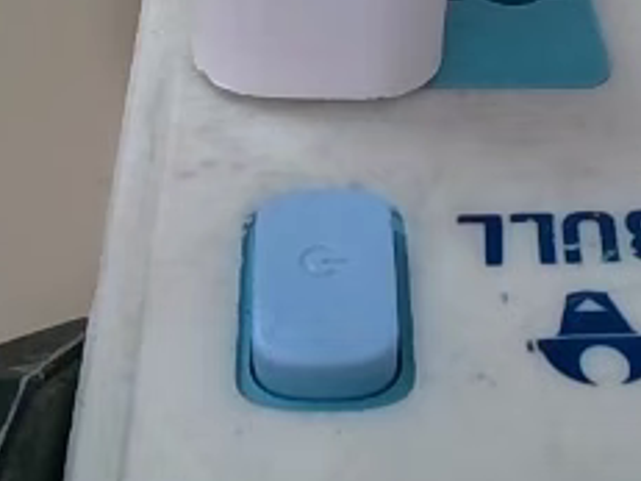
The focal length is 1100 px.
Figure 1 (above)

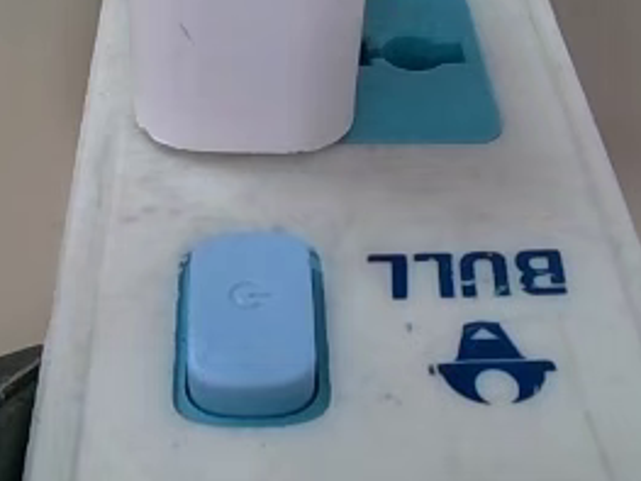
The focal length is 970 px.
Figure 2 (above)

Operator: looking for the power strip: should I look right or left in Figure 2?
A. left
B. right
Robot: B
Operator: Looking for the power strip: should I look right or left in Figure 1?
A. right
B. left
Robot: A
